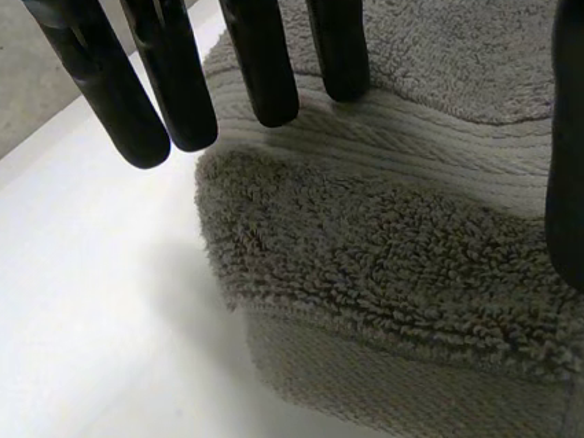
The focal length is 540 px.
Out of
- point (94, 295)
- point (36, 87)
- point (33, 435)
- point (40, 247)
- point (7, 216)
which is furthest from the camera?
point (36, 87)

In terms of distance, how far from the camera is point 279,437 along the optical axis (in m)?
0.137

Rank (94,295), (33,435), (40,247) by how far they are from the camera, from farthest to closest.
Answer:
1. (40,247)
2. (94,295)
3. (33,435)

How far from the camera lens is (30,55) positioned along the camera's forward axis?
620mm

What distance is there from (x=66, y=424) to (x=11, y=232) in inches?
8.73

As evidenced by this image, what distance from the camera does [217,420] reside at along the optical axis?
0.485ft

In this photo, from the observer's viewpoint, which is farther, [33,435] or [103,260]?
[103,260]

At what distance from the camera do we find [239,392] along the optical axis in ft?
0.497

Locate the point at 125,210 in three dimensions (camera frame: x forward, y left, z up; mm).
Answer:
(279, 84, 4)

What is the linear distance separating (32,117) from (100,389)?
1.754 ft

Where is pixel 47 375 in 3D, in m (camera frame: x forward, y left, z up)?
(0.206, 0.091, -0.059)

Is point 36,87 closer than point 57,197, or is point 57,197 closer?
point 57,197

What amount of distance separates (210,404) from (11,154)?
54.6 centimetres

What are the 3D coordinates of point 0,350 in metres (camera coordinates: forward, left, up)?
(0.243, 0.128, -0.058)

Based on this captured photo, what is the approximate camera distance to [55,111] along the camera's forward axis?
644 millimetres

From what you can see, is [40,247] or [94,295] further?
[40,247]

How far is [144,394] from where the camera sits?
168 mm

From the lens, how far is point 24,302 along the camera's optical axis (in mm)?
267

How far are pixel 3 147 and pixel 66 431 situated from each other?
53.3cm

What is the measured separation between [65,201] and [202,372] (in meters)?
0.223

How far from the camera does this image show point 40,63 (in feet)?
2.056

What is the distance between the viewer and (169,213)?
0.249 m

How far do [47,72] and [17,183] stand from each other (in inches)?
8.75
